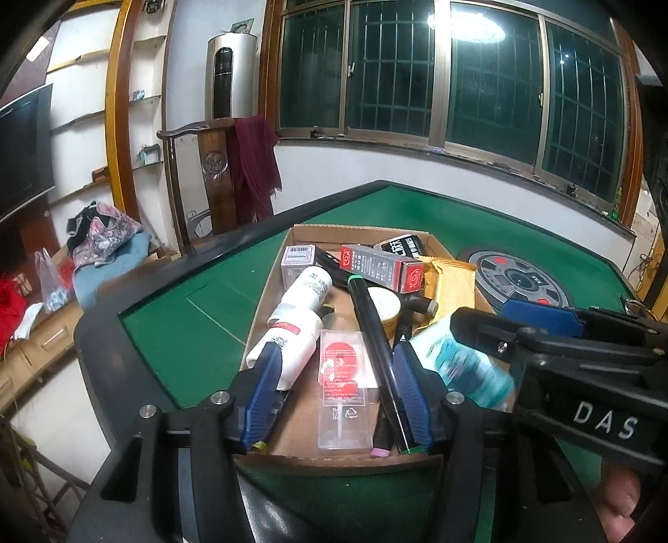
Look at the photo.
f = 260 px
Q1. Give me the range from the camera to pixel (216, 363).
A1. 0.184 m

Q2. depth check: pixel (274, 76) vs pixel (497, 200), which is farther
A2. pixel (274, 76)

Q3. distance from camera to pixel (156, 191)?
A3. 1.402 m

Q4. What's the camera's distance to pixel (177, 122)?
A4. 1.215 m

Q5. Looking at this photo, what's the depth of pixel (487, 168)?
A5. 1.054 m

